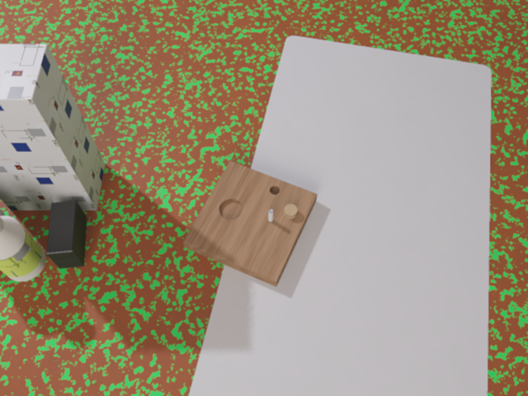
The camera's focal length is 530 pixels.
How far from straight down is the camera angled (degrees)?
Approx. 29°.
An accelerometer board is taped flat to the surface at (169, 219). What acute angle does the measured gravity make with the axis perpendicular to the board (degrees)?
Approx. 0°.
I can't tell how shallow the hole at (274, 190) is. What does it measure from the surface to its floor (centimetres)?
Approx. 1.4 cm.
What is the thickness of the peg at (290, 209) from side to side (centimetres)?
Approx. 1.6 cm.
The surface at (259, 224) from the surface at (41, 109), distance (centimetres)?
Approx. 28.4 cm.
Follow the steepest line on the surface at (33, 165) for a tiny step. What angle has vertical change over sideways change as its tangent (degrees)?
Approx. 90°.
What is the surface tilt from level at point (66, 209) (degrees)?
Approx. 0°.
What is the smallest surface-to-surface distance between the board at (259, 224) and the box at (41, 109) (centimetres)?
Approx. 13.1 cm.
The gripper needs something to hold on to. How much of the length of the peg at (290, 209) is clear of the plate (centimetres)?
Approx. 0.9 cm.
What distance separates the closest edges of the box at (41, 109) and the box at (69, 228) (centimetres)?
Approx. 1.1 cm.
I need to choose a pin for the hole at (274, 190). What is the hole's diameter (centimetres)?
Approx. 1.3 cm.
